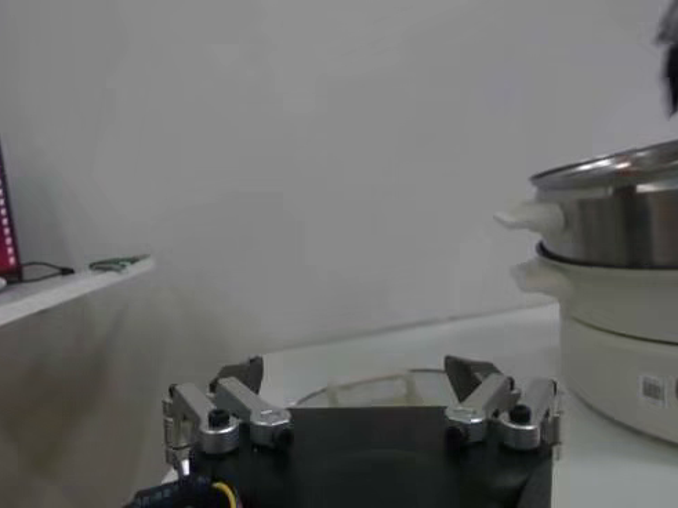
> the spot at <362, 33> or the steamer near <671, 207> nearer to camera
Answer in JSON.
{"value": "steamer near <671, 207>"}
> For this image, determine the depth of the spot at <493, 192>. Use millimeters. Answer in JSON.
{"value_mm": 715}
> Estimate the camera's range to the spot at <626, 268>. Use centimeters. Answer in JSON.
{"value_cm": 34.2}
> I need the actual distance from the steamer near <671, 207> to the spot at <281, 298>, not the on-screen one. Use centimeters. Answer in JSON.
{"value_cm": 58.3}
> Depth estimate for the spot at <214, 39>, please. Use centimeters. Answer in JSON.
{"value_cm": 72.4}
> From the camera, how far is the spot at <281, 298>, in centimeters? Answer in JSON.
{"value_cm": 78.4}
